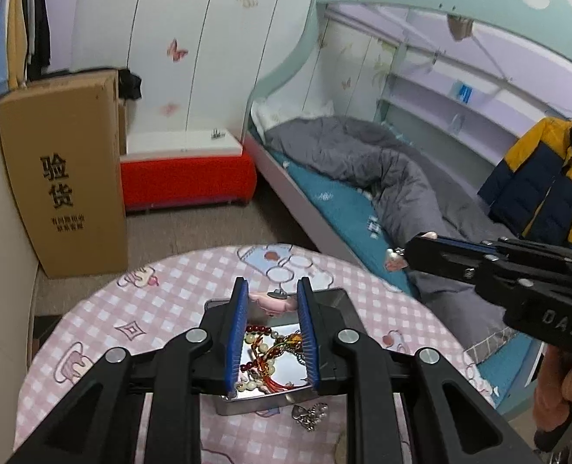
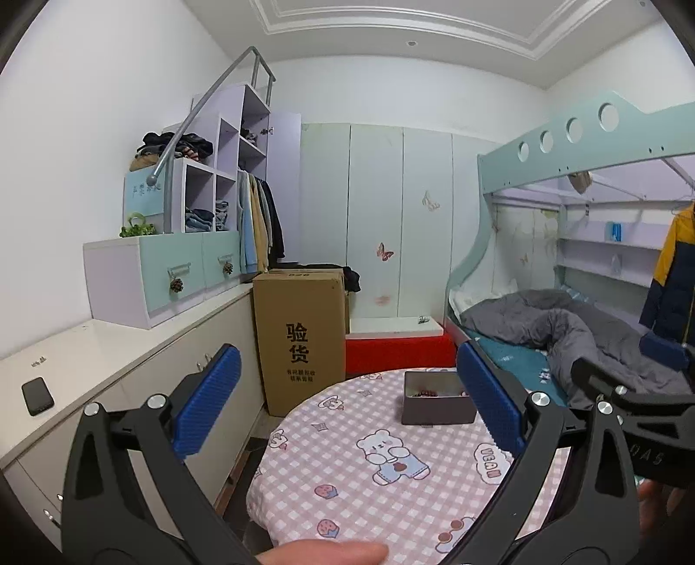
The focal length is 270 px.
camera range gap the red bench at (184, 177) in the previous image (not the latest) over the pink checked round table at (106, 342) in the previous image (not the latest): 109 centimeters.
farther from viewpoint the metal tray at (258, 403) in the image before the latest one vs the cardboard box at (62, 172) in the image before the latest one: The cardboard box.
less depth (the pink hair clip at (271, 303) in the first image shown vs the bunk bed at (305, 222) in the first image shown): The pink hair clip.
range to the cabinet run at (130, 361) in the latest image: 46 centimeters.
